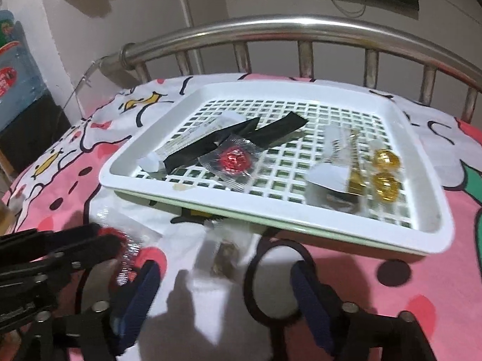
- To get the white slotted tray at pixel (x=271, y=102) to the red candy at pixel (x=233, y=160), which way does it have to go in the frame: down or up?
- Down.
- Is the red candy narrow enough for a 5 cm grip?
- Yes.
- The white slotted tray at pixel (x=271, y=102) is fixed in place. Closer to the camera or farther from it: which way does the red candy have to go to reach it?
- Farther.
